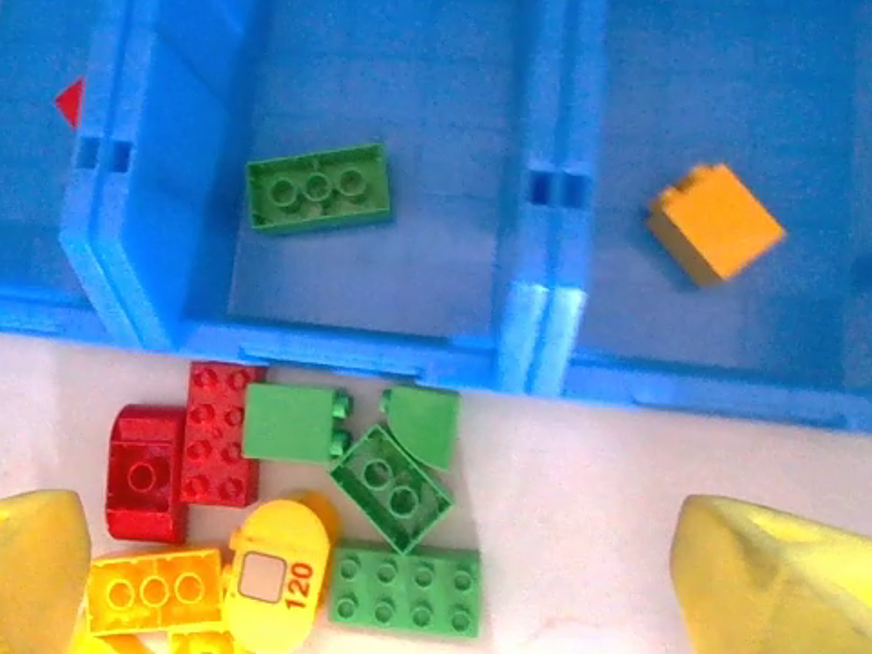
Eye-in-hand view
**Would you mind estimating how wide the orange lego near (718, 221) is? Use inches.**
Approximately 1.6 in.

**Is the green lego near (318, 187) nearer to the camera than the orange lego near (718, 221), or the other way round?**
The orange lego.

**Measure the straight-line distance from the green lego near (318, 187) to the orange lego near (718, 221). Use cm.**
Approximately 17.2 cm.

